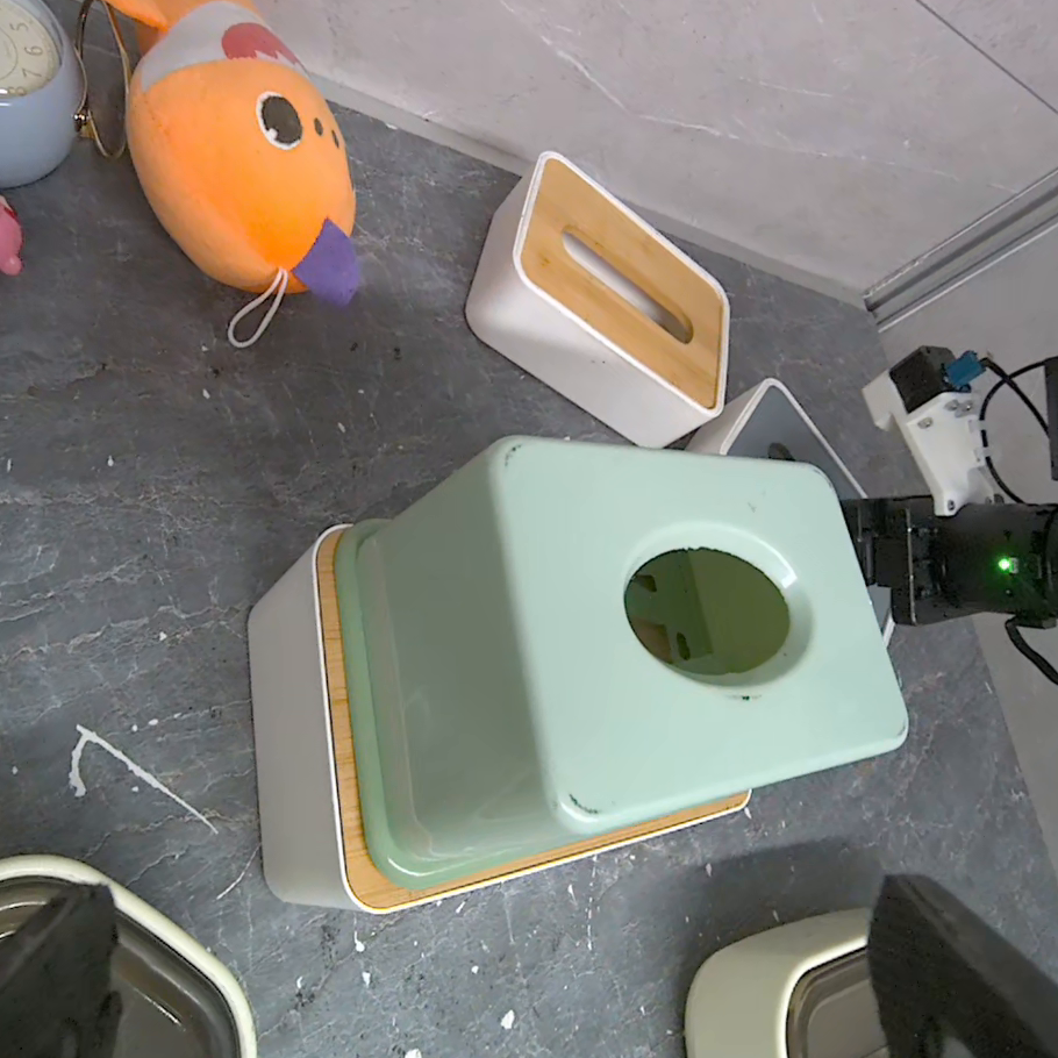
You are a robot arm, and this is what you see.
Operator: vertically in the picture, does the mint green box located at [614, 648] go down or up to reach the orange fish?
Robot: Up.
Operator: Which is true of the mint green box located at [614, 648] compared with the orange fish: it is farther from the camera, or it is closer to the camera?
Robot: Closer.
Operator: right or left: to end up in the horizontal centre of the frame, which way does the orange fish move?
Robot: Right.
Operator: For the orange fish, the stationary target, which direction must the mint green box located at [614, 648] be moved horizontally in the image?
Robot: Left.
